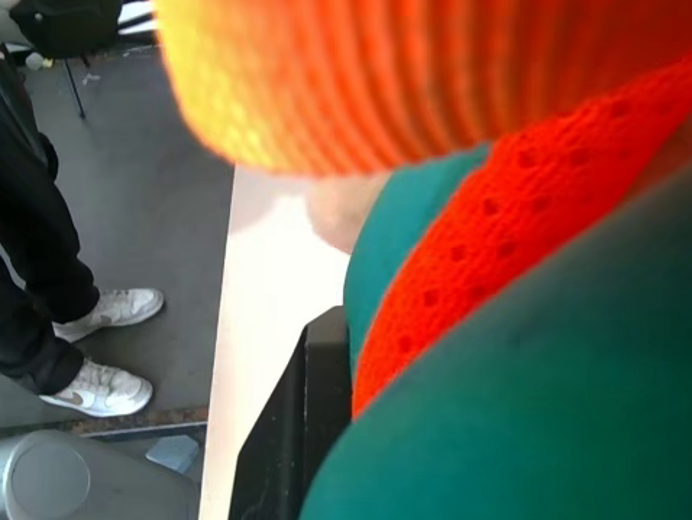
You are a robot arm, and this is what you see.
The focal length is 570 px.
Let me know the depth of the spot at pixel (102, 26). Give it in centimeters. About 28.3 centimeters
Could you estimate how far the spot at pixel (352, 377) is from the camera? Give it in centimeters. About 7.3 centimeters
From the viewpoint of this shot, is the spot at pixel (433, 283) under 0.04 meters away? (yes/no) No
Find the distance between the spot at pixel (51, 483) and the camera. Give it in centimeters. About 35.7 centimeters
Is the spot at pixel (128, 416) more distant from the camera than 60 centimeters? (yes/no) Yes
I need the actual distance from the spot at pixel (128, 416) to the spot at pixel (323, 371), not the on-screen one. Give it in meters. About 1.089 meters
